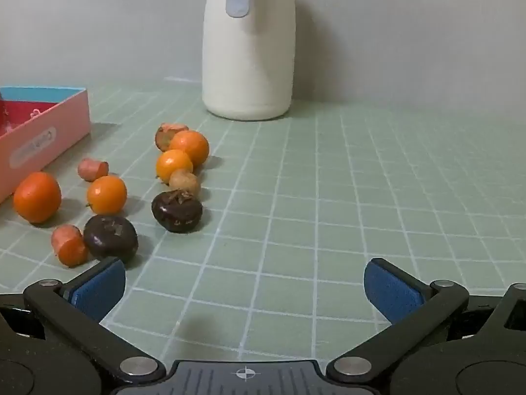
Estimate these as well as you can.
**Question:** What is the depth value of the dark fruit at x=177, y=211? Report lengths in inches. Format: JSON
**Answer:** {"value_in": 10.3}

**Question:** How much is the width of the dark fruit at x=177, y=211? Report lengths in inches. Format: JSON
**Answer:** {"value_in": 1.5}

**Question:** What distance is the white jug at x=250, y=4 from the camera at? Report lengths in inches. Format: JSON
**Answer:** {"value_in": 14.6}

